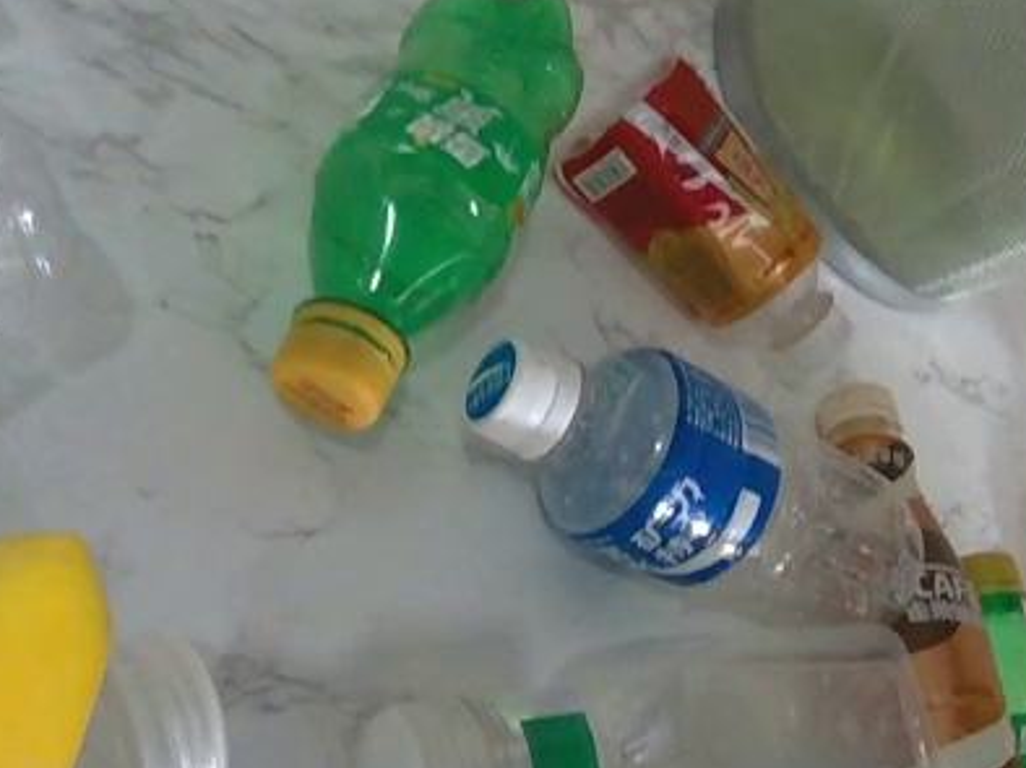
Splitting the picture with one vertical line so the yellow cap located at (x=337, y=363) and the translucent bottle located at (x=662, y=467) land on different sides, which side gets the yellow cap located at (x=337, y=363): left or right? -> Left.
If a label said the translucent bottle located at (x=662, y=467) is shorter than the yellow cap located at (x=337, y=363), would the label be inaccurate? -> Yes.
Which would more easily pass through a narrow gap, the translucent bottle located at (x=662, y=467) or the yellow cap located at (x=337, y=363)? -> The yellow cap.
